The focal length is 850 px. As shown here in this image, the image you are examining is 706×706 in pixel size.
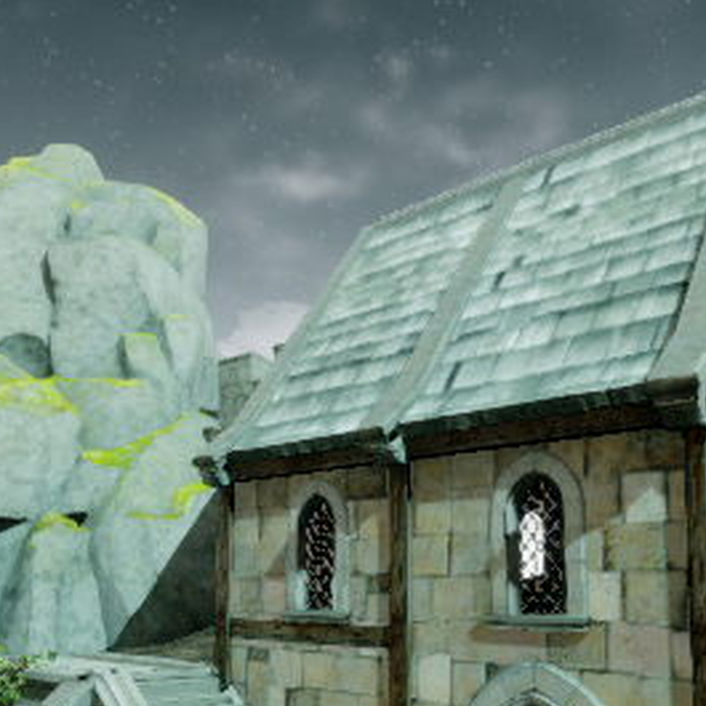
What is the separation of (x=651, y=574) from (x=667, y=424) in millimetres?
1783

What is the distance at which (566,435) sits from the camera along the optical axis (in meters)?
11.1

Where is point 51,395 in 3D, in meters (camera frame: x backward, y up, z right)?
(-21.38, -1.14, -7.72)

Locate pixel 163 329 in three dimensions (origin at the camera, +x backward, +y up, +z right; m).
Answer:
(-24.01, 0.56, -5.35)

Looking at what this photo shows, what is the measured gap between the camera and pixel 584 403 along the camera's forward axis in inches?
432

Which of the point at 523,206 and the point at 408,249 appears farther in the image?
the point at 408,249

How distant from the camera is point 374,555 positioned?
42.3 feet

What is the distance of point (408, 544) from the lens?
1246 centimetres

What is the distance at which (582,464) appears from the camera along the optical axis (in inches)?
438

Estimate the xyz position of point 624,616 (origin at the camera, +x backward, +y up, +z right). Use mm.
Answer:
(-10257, -3241, 3292)

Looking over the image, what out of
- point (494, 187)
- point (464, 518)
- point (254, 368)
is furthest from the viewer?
point (254, 368)

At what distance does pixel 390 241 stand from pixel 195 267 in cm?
1052

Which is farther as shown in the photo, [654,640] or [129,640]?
[129,640]

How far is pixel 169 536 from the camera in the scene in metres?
19.4

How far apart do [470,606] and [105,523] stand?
10.7m

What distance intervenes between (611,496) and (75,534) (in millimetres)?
13294

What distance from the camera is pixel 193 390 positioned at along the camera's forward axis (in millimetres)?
23951

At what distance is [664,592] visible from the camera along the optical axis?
33.0ft

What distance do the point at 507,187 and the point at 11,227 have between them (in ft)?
50.3

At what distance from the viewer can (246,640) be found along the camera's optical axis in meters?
14.2

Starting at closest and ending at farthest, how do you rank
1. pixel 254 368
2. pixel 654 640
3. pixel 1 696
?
1. pixel 654 640
2. pixel 1 696
3. pixel 254 368

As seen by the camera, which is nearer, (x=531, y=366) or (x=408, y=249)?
(x=531, y=366)

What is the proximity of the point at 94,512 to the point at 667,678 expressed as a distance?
1415 cm
